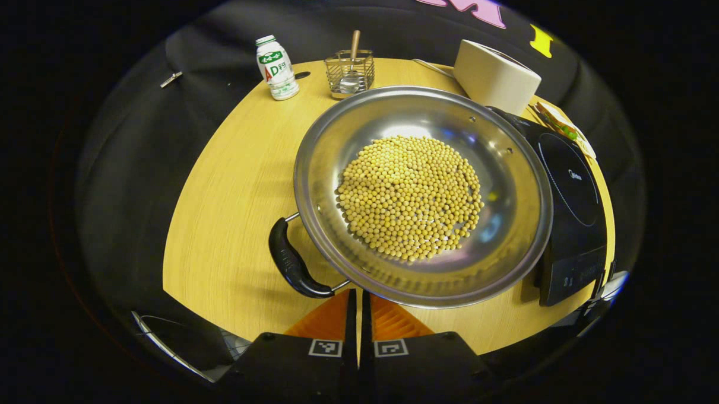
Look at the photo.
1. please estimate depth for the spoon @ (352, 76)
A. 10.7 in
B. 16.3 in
A.
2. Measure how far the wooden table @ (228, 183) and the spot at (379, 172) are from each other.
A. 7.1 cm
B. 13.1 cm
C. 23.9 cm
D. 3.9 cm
C.
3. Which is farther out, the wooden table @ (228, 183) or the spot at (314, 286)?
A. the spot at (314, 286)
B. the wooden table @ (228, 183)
B.
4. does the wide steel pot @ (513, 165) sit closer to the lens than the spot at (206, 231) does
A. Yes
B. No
A.
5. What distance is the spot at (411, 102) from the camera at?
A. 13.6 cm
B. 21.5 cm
B.
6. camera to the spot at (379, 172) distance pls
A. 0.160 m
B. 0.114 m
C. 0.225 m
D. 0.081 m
C.
